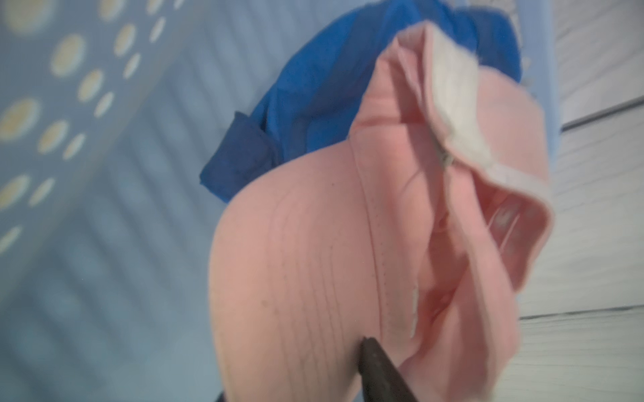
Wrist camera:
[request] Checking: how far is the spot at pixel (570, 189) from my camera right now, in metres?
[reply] 0.179 metres
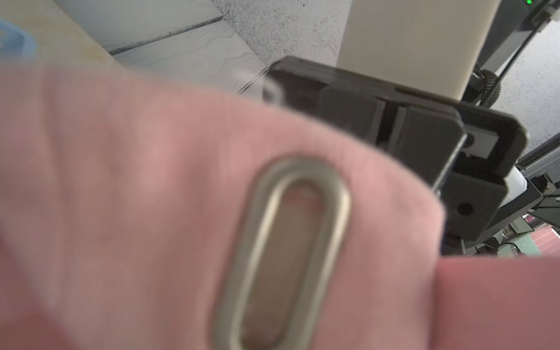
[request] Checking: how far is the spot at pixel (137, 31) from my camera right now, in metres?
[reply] 0.645 metres
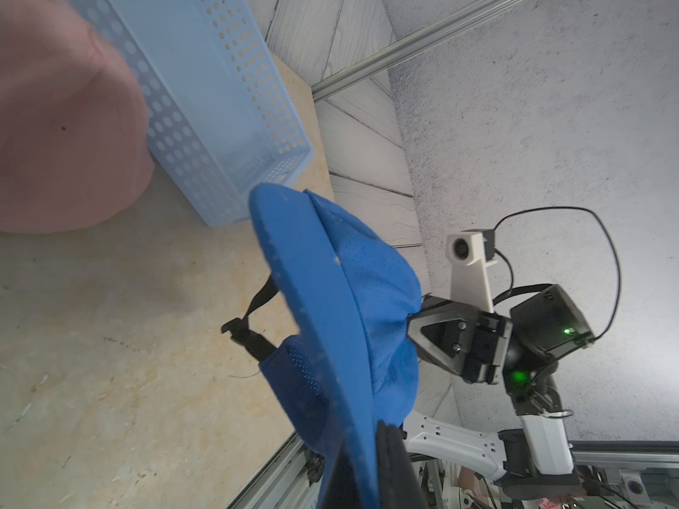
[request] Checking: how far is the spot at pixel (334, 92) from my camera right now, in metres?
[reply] 0.795 metres
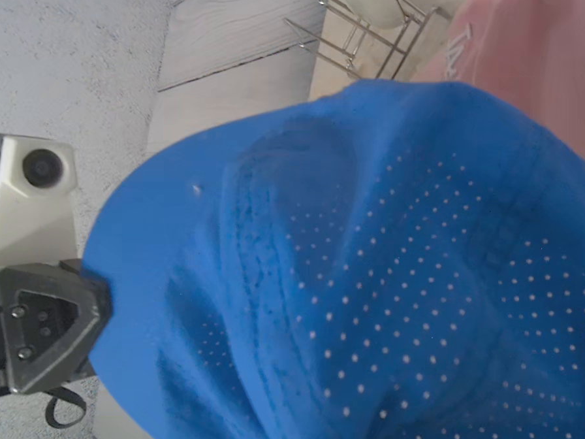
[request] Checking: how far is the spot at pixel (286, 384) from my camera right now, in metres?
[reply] 0.084 metres
